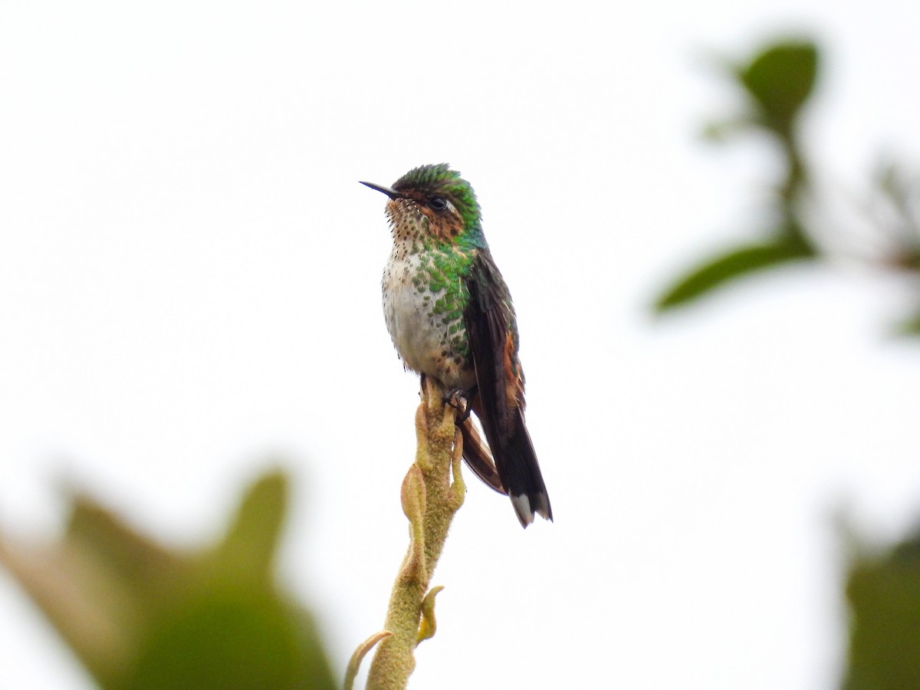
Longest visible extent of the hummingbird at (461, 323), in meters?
0.09
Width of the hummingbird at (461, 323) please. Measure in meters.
0.03
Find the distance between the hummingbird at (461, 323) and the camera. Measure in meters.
0.36
